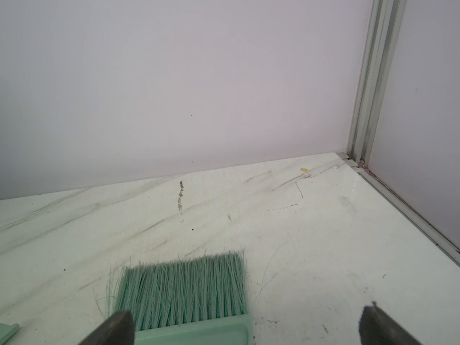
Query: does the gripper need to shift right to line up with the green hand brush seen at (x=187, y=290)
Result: No
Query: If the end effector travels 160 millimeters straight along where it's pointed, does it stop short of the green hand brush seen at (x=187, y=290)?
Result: No
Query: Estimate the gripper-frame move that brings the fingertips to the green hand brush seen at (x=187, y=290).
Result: 50 millimeters left; 97 millimeters down; 96 millimeters forward
